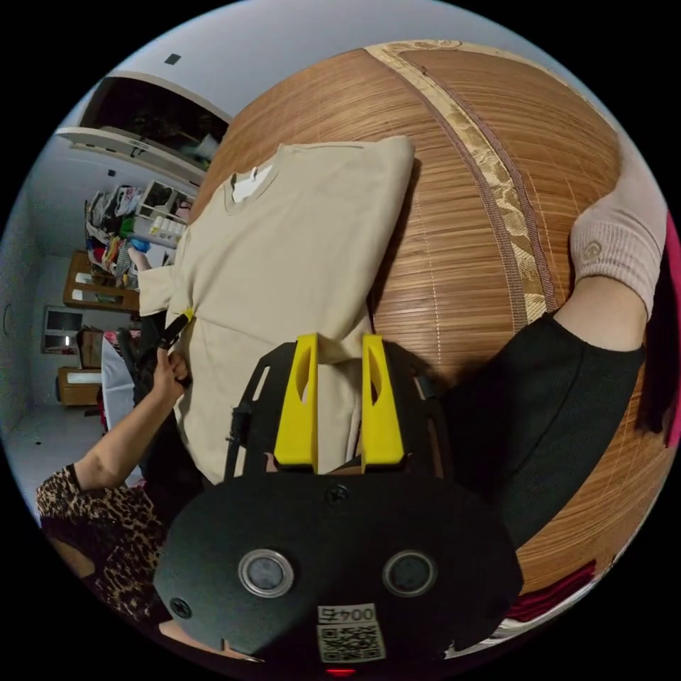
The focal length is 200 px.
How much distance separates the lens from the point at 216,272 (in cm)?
35.9

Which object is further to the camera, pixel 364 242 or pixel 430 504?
pixel 364 242

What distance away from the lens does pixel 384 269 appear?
20.3cm

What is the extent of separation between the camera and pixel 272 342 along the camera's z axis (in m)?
0.27

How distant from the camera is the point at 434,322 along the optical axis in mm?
181

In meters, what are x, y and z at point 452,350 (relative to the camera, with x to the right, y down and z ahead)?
(0.106, 0.003, 0.173)

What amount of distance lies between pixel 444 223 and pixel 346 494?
0.24m

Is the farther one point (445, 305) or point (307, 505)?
point (445, 305)

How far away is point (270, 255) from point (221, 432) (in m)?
0.34

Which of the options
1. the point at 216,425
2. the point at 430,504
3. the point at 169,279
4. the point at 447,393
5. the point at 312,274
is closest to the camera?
the point at 430,504

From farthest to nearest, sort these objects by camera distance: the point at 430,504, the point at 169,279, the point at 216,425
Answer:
1. the point at 169,279
2. the point at 216,425
3. the point at 430,504

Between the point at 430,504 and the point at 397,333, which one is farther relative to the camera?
the point at 397,333

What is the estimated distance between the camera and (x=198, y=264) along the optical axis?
0.41 metres

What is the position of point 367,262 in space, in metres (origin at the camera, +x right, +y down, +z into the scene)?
(0.026, -0.084, 0.187)

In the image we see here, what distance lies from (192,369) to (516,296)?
1.921 feet

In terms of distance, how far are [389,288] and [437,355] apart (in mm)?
84

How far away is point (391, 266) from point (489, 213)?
0.421 feet

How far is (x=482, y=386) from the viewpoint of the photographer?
150 millimetres

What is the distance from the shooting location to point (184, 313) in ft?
1.27

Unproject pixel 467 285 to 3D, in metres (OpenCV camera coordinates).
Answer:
(0.123, -0.060, 0.165)

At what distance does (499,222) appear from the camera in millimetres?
145

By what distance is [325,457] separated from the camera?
0.748 ft

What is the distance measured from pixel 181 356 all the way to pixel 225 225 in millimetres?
329
